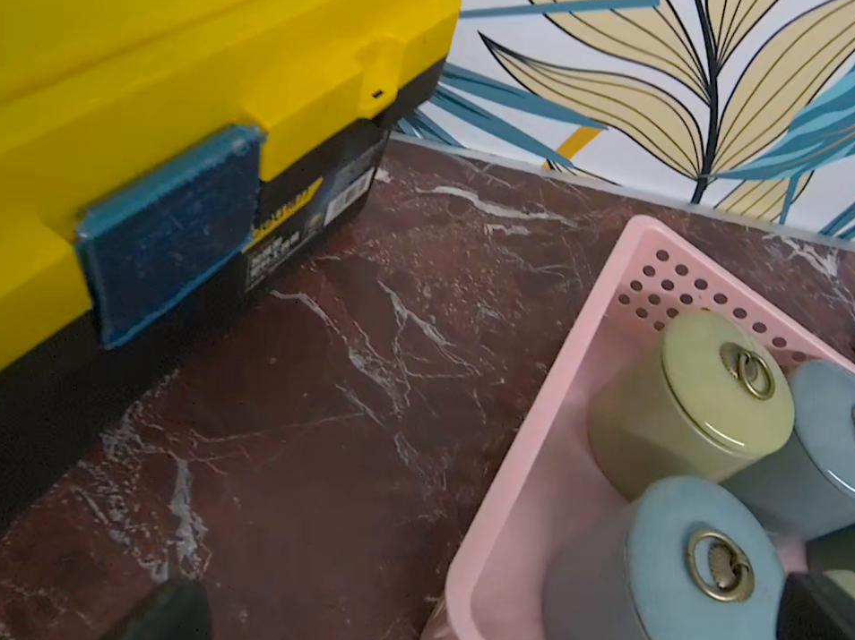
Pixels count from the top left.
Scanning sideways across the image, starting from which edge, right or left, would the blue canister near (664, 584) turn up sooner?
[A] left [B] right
[B] right
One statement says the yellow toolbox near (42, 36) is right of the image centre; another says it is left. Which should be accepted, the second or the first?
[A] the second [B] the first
[A] the second
